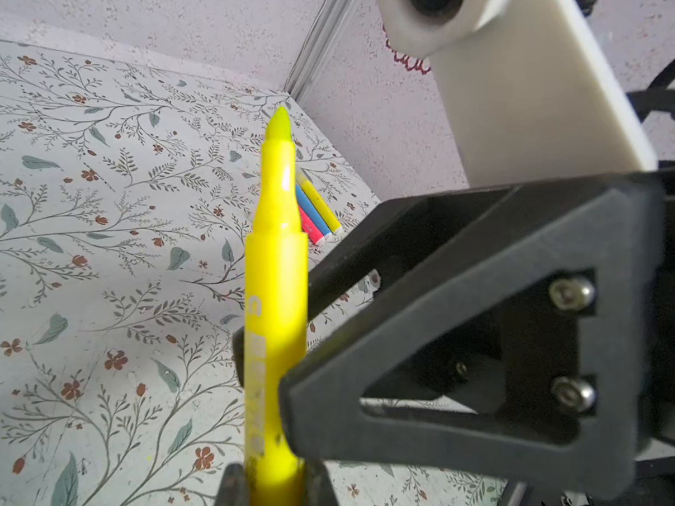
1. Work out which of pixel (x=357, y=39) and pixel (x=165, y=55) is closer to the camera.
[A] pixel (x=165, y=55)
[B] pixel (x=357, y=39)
[A] pixel (x=165, y=55)
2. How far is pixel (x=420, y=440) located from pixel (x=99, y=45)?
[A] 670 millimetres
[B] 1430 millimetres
[A] 670 millimetres
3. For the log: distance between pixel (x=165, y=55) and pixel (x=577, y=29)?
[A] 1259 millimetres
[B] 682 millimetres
[B] 682 millimetres
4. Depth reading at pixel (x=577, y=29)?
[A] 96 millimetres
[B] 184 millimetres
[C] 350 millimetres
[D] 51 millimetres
[A] 96 millimetres
